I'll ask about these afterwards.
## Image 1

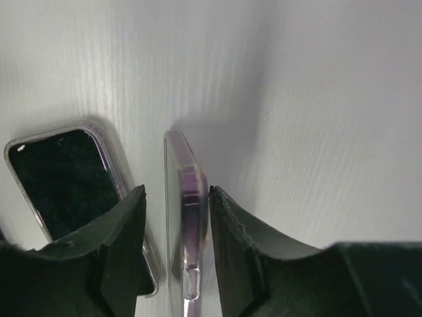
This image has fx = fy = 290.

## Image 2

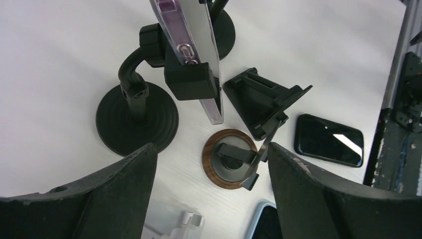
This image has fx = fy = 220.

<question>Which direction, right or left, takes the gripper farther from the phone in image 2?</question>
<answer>left</answer>
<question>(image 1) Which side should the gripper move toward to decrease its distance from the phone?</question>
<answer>left</answer>
